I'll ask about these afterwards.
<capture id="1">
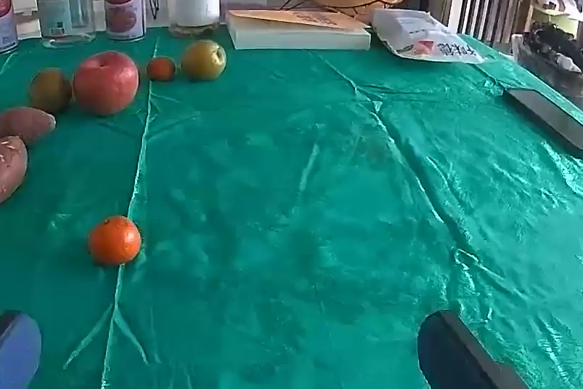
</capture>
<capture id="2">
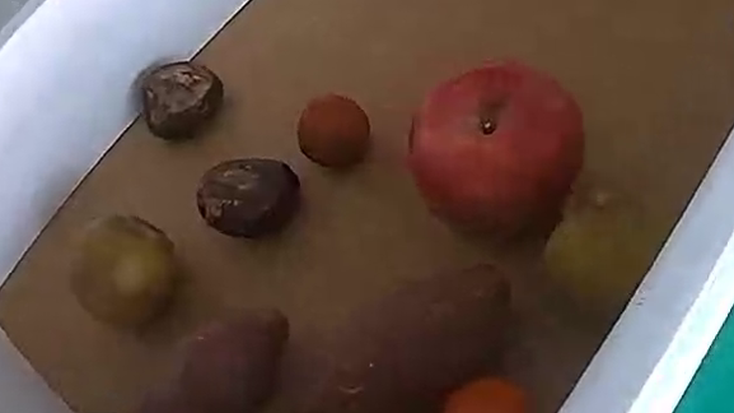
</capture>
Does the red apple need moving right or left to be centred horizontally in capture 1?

Right.

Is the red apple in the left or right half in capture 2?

Right.

